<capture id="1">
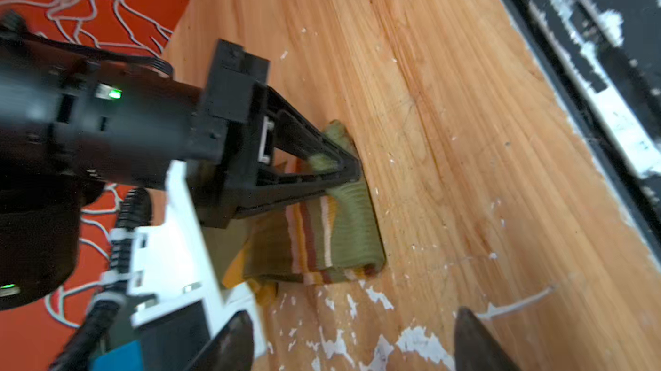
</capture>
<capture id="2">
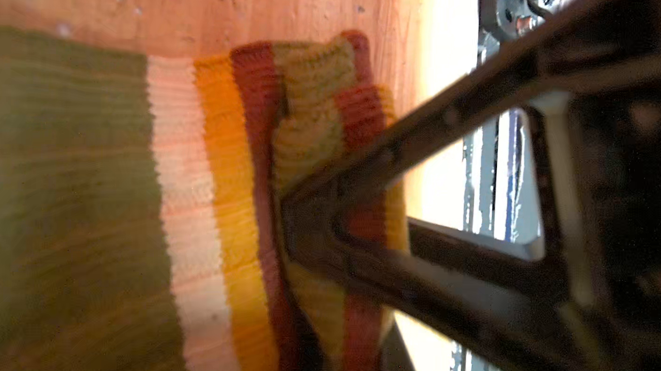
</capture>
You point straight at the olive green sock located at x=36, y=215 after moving 55 millimeters to the left and 52 millimeters up.
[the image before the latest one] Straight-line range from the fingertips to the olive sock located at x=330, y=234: 128 millimeters.
